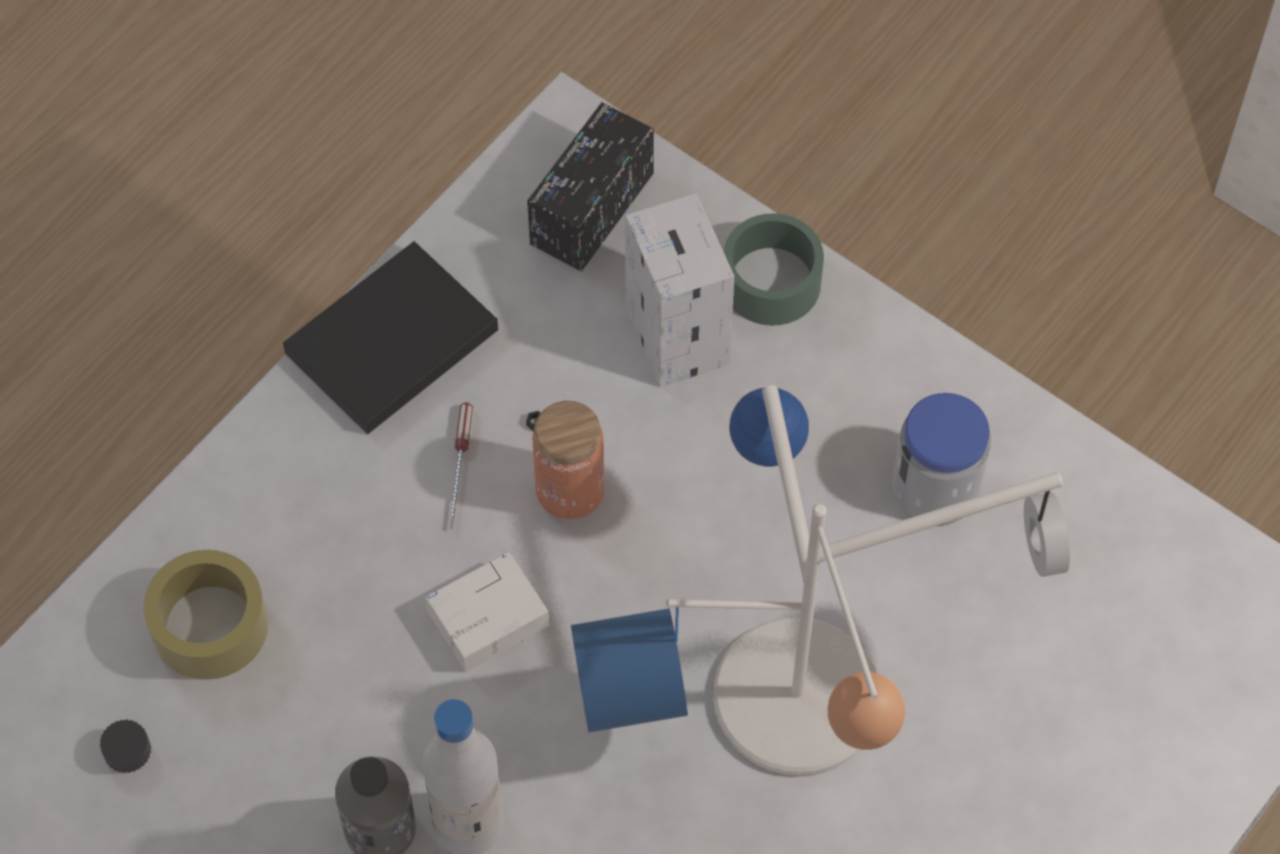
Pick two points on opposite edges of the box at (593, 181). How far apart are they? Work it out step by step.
Real size ≈ 15.0 cm
Edge pixels: (543, 251), (638, 121)
Size in the image = √((638 − 543)² + (251 − 121)²) = 161 px
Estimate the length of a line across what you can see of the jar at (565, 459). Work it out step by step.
Real size ≈ 6.0 cm
Edge pixels: (534, 460), (603, 459)
Size in the image = √((603 − 534)² + (460 − 459)²) = 69 px
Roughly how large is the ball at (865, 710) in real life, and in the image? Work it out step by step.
Real size ≈ 5.6 cm
Edge pixels: (838, 683), (893, 738)
Size in the image = √((893 − 838)² + (738 − 683)²) = 78 px
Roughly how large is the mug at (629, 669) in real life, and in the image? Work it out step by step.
Real size ≈ 8.9 cm
Edge pixels: (620, 616), (638, 723)
Size in the image = √((638 − 620)² + (723 − 616)²) = 109 px
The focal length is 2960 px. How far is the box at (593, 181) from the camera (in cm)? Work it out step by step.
Depth = focal length × real size ÷ size in the image = 2960 × 15.0 ÷ 161 = 275.8 cm
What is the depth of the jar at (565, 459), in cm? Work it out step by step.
Depth = focal length × real size ÷ size in the image = 2960 × 6.0 ÷ 69 = 257.4 cm
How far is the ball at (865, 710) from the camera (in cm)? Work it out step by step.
Depth = focal length × real size ÷ size in the image = 2960 × 5.6 ÷ 78 = 212.5 cm
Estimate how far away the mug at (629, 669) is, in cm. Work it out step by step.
Depth = focal length × real size ÷ size in the image = 2960 × 8.9 ÷ 109 = 241.7 cm
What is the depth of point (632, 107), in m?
3.807
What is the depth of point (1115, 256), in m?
3.701
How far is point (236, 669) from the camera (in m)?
2.569
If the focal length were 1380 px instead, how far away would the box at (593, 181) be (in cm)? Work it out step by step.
Depth = focal length × real size ÷ size in the image = 1380 × 15.0 ÷ 161 = 128.6 cm
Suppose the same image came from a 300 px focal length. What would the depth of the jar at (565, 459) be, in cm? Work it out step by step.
Depth = focal length × real size ÷ size in the image = 300 × 6.0 ÷ 69 = 26.1 cm
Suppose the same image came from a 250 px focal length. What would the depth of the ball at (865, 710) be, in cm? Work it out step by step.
Depth = focal length × real size ÷ size in the image = 250 × 5.6 ÷ 78 = 17.9 cm
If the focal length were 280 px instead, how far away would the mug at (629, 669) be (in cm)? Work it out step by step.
Depth = focal length × real size ÷ size in the image = 280 × 8.9 ÷ 109 = 22.9 cm
